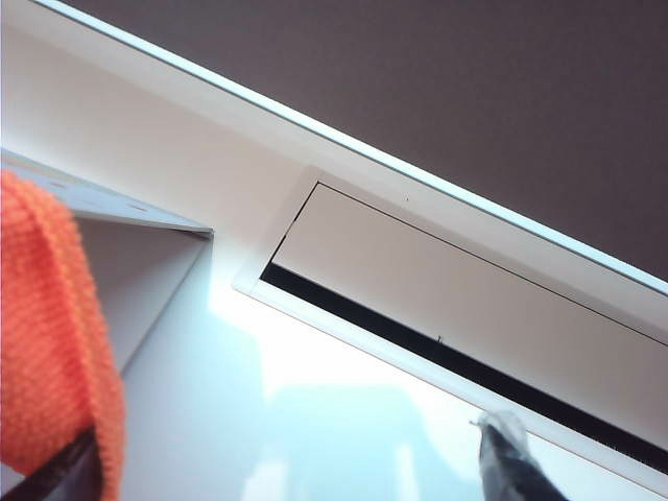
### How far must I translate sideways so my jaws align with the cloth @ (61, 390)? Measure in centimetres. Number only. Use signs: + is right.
-4.2

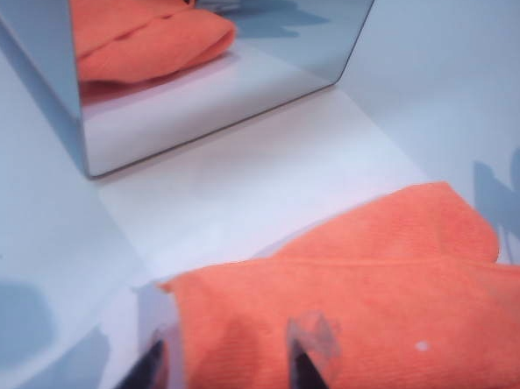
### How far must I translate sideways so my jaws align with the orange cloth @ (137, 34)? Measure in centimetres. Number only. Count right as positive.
-3.7

